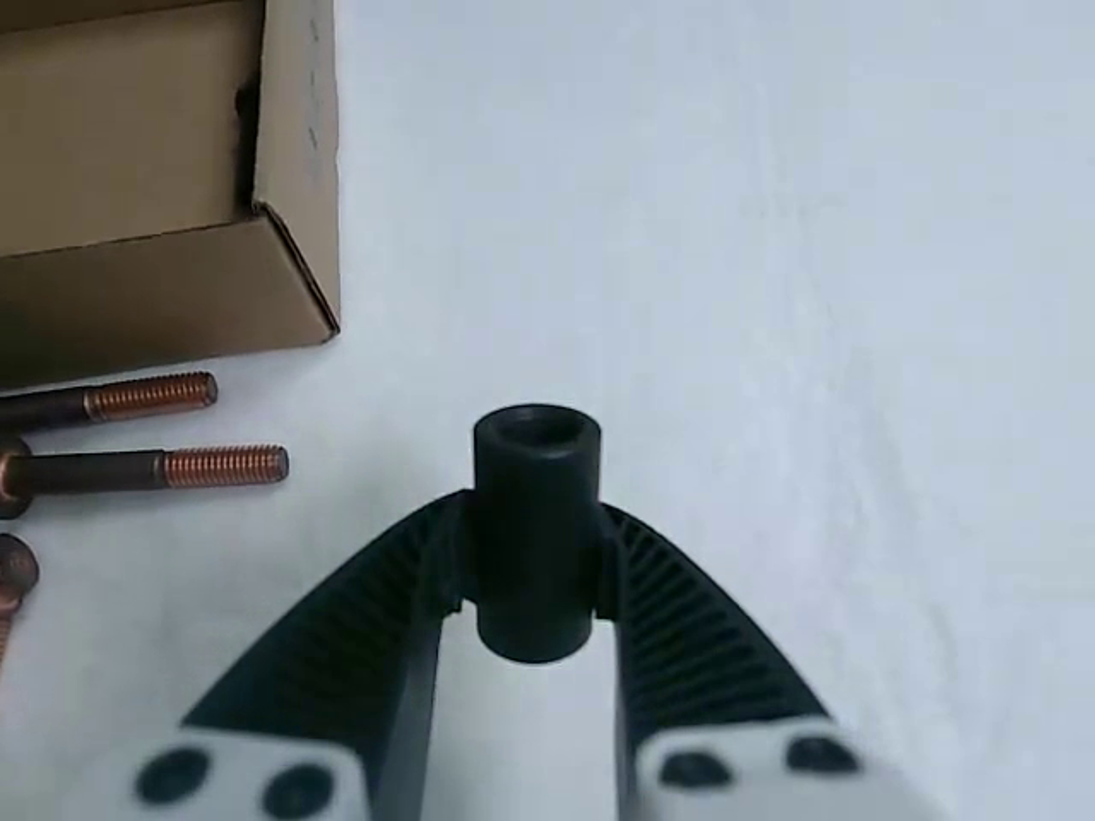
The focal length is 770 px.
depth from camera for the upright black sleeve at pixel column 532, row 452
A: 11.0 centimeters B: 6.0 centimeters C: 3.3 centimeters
A
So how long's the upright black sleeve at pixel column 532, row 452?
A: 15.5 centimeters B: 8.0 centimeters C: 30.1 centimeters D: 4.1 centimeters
D
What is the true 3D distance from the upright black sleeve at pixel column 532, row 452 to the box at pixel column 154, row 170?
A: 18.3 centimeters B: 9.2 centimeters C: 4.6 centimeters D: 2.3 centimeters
A
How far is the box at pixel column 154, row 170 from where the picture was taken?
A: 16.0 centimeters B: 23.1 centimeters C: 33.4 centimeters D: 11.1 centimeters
B
